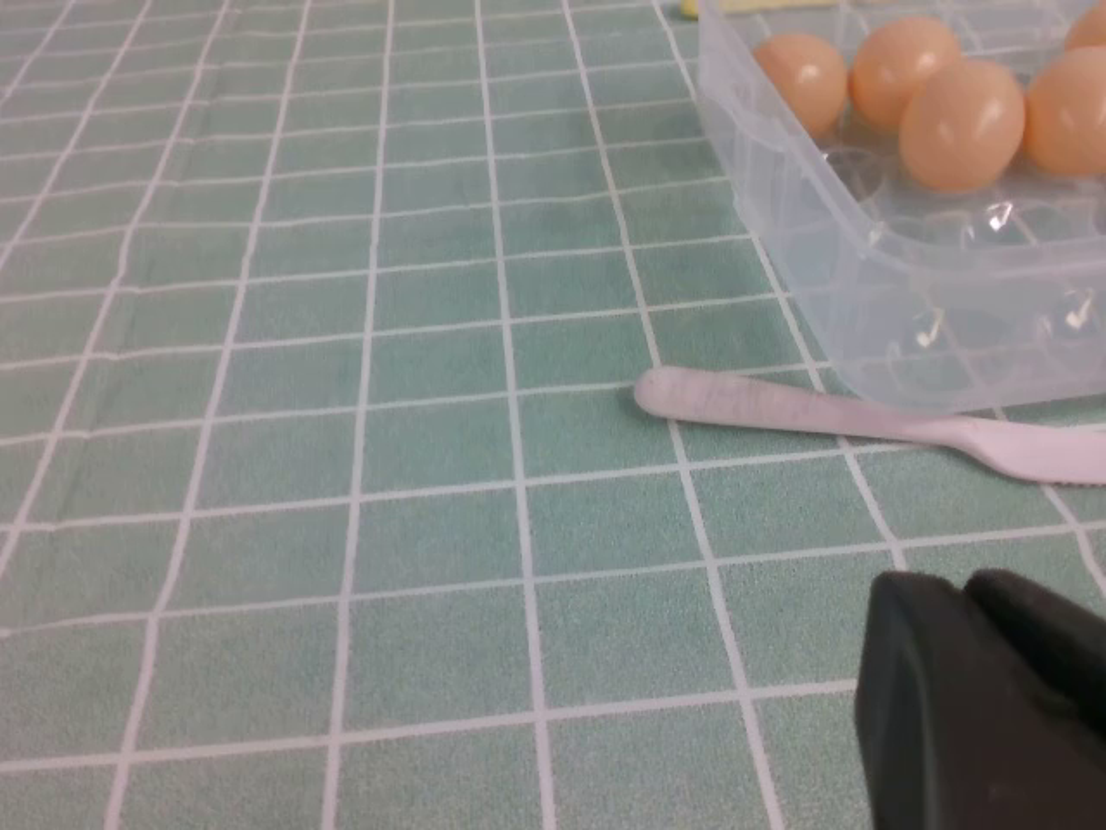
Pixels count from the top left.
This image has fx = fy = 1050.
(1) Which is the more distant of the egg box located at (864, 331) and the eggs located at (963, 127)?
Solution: The more distant is the eggs.
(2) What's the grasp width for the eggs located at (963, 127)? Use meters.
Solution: Somewhere near 0.04 meters.
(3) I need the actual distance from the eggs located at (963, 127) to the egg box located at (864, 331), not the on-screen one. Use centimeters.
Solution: 13 centimeters
